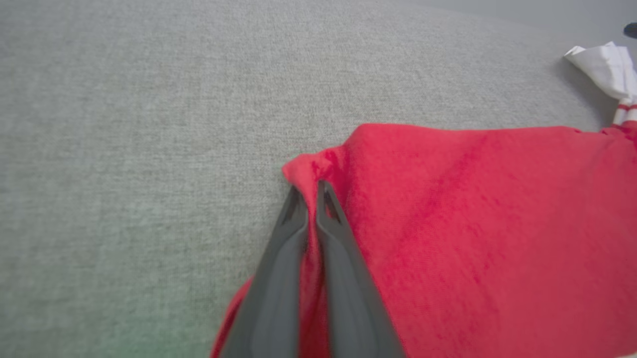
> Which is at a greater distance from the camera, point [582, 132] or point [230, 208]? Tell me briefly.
It's point [582, 132].
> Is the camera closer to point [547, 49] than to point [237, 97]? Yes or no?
No
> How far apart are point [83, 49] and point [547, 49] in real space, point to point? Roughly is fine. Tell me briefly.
It's about 36 cm.
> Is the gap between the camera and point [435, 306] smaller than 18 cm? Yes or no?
Yes
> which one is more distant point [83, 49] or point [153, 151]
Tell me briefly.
I think point [83, 49].
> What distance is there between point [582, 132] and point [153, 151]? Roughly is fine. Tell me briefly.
Close to 25 cm.
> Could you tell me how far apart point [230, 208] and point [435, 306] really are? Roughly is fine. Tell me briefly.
Around 8 cm.
